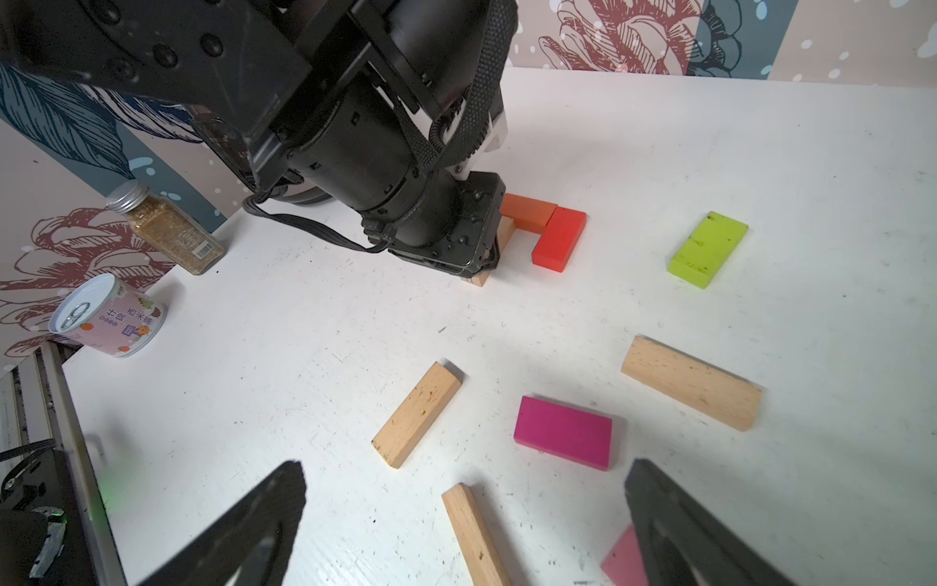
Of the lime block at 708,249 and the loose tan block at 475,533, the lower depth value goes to the loose tan block.
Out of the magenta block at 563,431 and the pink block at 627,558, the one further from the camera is the magenta block.
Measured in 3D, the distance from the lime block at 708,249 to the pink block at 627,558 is 8 in.
